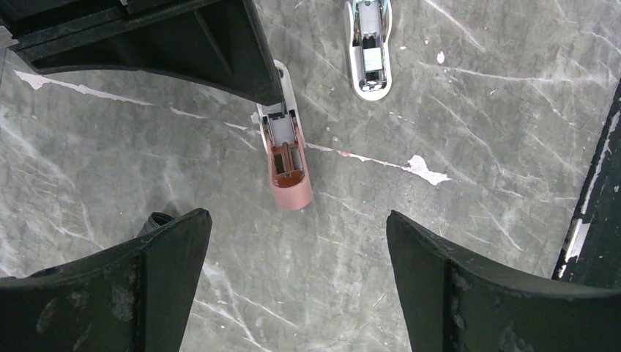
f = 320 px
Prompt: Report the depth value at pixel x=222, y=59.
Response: 16.3 centimetres

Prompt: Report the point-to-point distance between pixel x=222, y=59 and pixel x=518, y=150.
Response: 22.0 centimetres

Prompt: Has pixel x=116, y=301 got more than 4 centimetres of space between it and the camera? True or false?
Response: True

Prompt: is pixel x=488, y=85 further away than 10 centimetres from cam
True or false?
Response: True

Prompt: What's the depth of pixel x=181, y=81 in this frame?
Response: 23.0 centimetres

